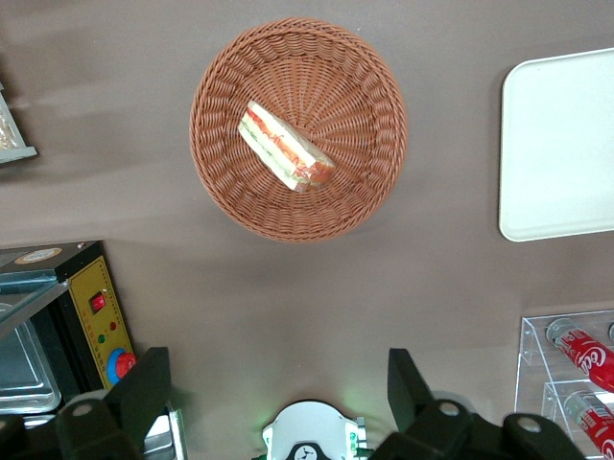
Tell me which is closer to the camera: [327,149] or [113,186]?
[327,149]

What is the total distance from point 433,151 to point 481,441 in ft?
1.67

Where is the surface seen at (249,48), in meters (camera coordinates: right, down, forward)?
(-0.076, -0.237, 0.470)

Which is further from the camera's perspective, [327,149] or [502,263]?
[502,263]

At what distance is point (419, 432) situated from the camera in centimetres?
9.3

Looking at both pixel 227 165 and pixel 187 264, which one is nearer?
pixel 227 165

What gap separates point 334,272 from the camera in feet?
2.05

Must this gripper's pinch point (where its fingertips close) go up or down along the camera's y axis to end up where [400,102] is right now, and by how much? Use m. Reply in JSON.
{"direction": "up", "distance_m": 0.223}

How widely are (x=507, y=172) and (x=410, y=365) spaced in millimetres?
523

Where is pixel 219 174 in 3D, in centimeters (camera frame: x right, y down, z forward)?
(-13.1, -8.7, 54.0)

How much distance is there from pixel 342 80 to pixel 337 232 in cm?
21.1

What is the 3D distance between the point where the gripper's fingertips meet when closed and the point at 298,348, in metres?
0.54

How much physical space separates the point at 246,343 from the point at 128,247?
0.865 feet

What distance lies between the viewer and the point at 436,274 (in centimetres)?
62.1

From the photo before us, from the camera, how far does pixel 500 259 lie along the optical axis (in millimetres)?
609

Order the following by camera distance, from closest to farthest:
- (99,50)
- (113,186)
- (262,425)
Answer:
(99,50) < (113,186) < (262,425)

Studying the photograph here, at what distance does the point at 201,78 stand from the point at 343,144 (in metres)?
0.21

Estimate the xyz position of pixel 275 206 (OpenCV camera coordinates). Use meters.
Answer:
(-0.052, -0.044, 0.573)

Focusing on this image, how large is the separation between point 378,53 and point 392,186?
18.5cm

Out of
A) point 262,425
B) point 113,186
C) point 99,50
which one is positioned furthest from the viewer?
point 262,425

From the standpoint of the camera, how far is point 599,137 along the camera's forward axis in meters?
0.54

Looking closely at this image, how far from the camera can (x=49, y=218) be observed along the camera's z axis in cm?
60.4

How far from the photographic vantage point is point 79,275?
21.71 inches

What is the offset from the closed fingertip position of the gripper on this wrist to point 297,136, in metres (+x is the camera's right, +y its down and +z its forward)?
(-0.002, -0.175, 0.299)

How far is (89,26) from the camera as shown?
50.9 cm

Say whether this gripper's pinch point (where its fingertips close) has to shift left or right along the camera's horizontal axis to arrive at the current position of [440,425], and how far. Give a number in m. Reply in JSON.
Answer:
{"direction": "right", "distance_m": 0.046}

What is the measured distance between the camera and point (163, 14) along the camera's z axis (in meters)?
0.50
